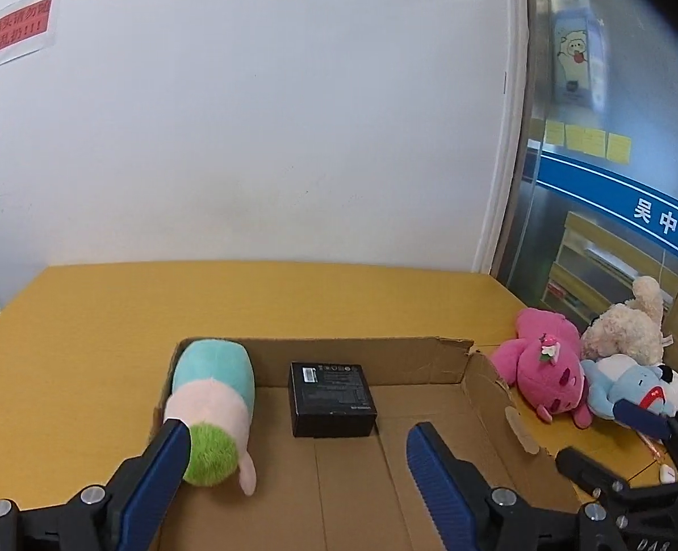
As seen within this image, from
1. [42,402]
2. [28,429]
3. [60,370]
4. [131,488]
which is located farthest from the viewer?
[60,370]

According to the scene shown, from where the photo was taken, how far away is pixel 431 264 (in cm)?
107.0

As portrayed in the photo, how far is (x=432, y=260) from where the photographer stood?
1064mm

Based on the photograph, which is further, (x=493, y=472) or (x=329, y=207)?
(x=329, y=207)

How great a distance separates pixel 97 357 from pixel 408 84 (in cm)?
95.0

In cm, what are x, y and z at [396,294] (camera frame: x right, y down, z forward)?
(14.1, 4.5, 86.3)

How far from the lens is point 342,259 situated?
1004mm

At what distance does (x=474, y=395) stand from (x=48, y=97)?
1203mm

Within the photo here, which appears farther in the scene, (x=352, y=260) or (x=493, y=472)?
(x=352, y=260)

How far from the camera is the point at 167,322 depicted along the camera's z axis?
0.616 metres

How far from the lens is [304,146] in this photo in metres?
0.858

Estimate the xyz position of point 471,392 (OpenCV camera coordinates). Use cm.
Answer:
(21.9, 18.1, 52.1)

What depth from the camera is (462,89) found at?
0.860 metres

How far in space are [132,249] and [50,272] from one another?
269 mm

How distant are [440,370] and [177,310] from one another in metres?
0.520

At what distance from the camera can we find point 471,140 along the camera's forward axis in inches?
36.58

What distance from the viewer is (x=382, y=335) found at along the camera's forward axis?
2.231 feet

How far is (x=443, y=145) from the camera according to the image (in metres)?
0.922

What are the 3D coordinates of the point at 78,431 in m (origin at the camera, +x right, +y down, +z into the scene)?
(-0.350, 0.201, 0.344)

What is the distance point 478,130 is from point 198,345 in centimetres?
93.9

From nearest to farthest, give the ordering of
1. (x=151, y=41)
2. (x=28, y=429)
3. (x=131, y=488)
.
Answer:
1. (x=131, y=488)
2. (x=28, y=429)
3. (x=151, y=41)

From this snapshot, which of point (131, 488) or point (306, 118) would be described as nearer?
point (131, 488)

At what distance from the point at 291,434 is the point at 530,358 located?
1.337ft
